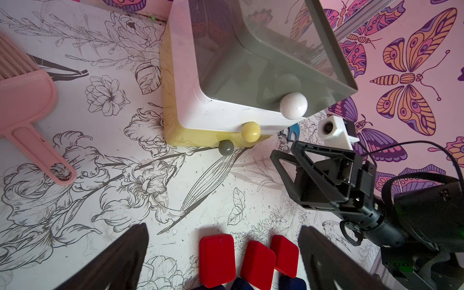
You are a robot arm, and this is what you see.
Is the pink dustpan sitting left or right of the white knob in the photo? Left.
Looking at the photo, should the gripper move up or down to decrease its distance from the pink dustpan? Up.
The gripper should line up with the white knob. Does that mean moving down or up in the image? Up.
